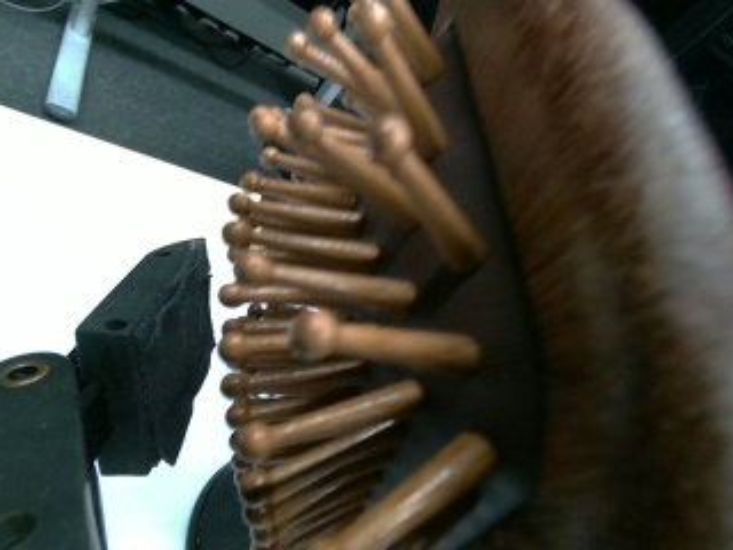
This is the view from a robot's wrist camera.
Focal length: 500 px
Looking at point x=21, y=241 and point x=186, y=26, the camera sits closer to point x=21, y=241.
The depth at point x=33, y=83 is 114 cm.
Point x=134, y=143 has a depth from the camera of 125 cm.
The range offset of point x=214, y=58 beyond point x=161, y=198 is 147 cm.
The distance between the camera and point x=74, y=321 comes out to 21 cm.
